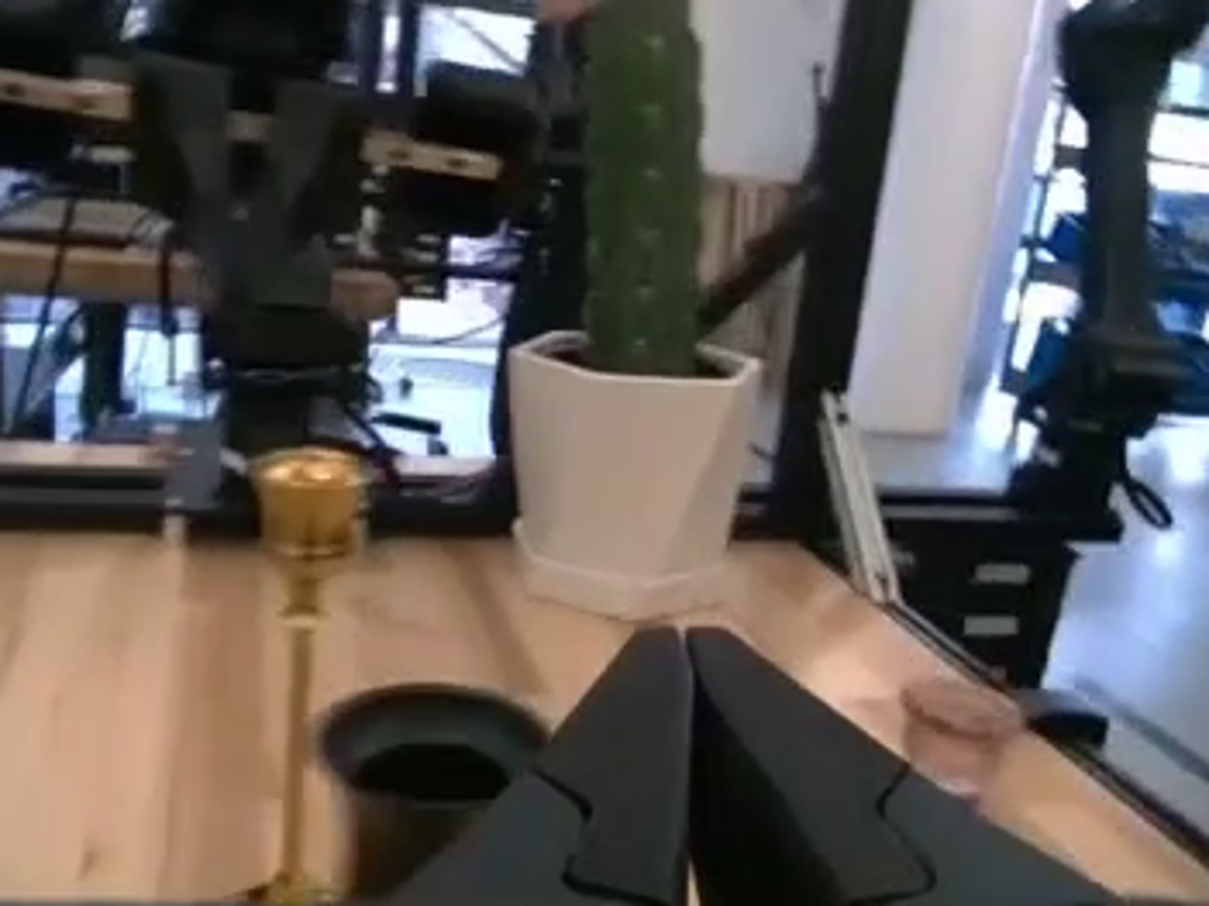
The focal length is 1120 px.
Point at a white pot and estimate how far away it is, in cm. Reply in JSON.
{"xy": [628, 449], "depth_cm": 61.8}
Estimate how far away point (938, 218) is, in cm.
452.3
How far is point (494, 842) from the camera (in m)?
0.065
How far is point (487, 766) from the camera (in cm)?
16.1
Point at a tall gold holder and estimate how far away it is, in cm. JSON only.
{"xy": [308, 480], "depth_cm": 30.9}
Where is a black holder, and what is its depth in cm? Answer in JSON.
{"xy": [428, 745], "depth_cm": 16.3}
